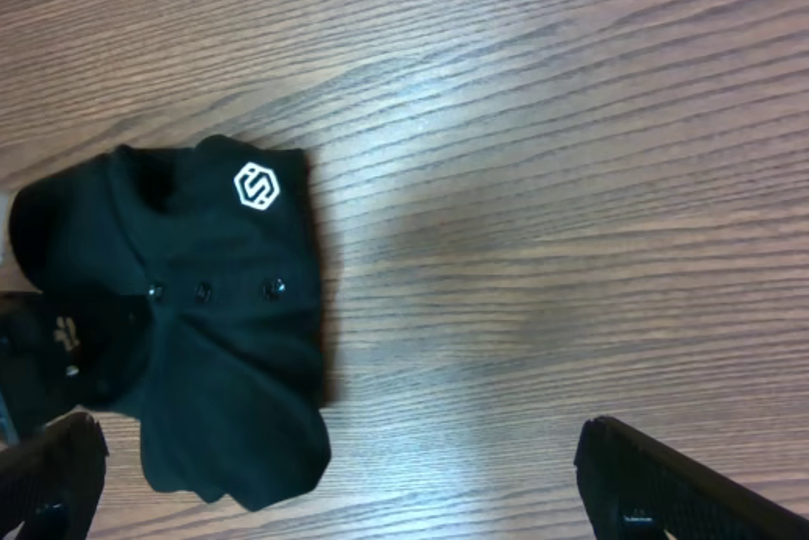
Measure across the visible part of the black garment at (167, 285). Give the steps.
True size ≈ 21.6 cm
Opposite edges: (152, 150), (192, 491)
Size in the image = √((192 - 152)² + (491 - 150)²) = 343 px
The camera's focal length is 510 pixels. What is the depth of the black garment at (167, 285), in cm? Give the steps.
Distance = focal length · true size / size in the image = 510 · 21.6 / 343 = 32.1 cm
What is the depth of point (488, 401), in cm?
32.6
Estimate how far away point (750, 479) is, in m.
0.307
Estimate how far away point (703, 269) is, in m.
0.290
